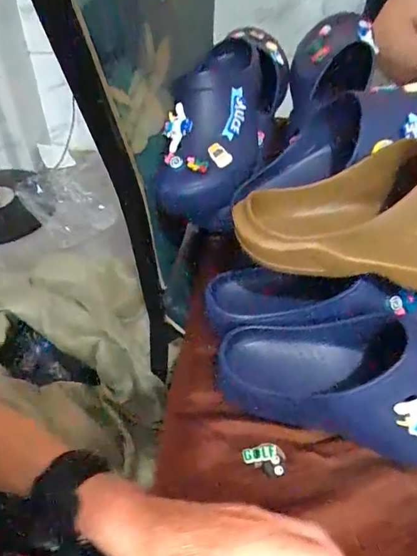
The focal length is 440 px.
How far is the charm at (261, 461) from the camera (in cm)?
40.3
